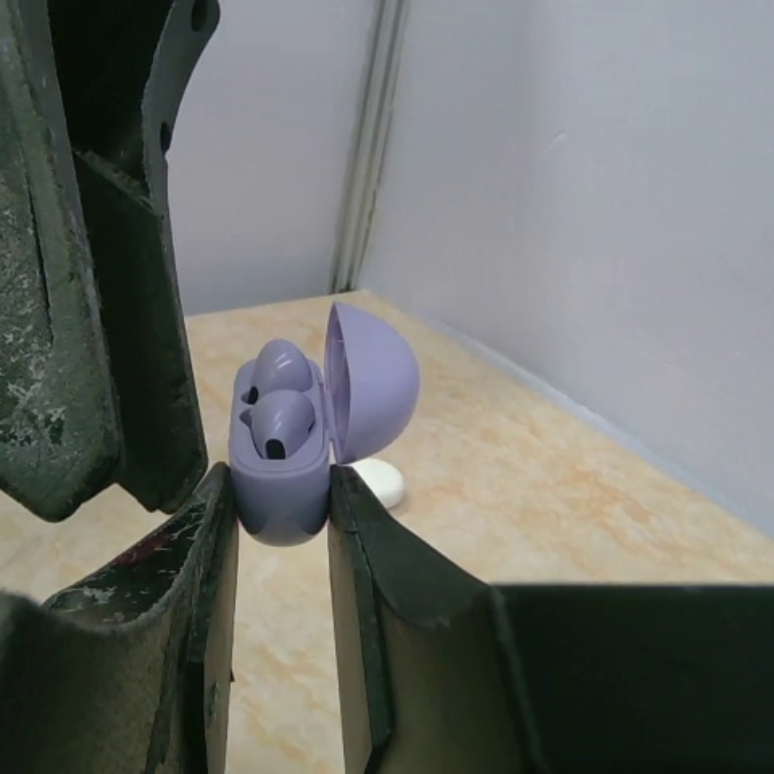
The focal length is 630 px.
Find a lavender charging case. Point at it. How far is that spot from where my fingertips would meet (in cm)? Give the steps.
Where the fingertips would meet: at (291, 478), depth ≈ 14.9 cm
Lavender charging case: at (299, 411), depth ≈ 12.7 cm
Ahead = object depth − fingertip depth = 12.7 − 14.9 = -2.2 cm
Right of the fingertips ≈ 0.2 cm
Down from the fingertips ≈ -1.6 cm
Total distance = √(ahead² + right² + down²) = √((-2.2)² + 0.2² + (-1.6)²) = 2.7 cm
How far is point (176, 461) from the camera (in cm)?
11.7
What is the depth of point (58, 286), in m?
0.076
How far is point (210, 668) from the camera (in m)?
0.089
